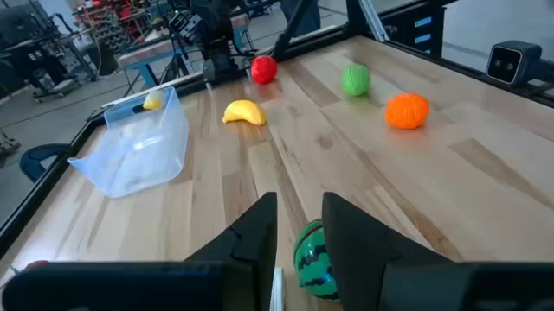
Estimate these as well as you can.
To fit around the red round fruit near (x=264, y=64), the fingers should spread 6 cm.
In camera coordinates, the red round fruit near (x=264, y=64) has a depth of 62 cm.
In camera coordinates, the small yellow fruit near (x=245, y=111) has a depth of 50 cm.
